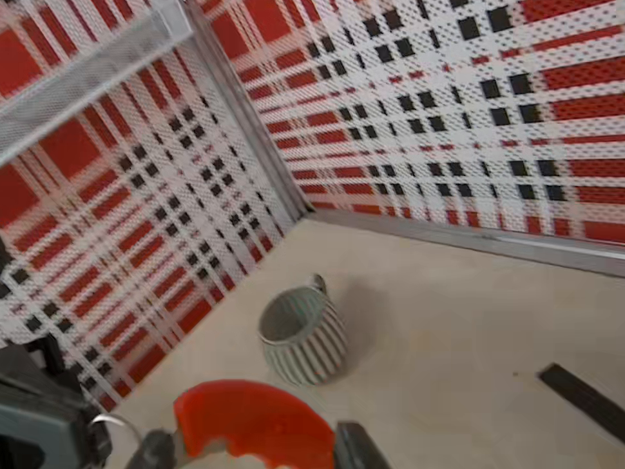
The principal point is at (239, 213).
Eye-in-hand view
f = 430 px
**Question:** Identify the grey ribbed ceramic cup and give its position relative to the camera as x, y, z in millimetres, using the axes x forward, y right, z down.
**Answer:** 468, 55, 125

